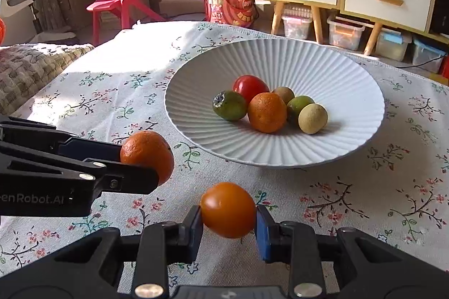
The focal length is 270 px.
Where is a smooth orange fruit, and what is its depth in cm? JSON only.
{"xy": [228, 210], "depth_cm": 13.2}
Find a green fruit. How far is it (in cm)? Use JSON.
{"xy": [229, 105], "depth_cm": 23.4}
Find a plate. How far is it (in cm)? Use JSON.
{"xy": [339, 78], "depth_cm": 26.9}
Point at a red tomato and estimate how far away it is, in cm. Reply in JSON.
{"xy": [250, 87], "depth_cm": 25.8}
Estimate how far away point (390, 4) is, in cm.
80.3
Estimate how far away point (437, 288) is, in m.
0.045
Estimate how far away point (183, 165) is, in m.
0.237
